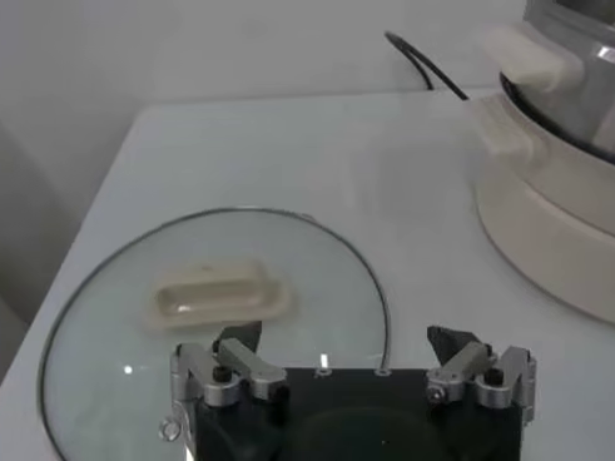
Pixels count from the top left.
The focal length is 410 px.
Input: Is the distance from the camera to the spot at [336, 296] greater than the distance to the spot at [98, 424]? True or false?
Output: True.
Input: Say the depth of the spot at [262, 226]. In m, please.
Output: 0.435 meters.
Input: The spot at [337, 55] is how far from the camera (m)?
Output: 0.605 meters.
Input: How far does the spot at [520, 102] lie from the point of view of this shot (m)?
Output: 0.331 meters.
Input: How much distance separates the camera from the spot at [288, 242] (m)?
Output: 0.418 meters.
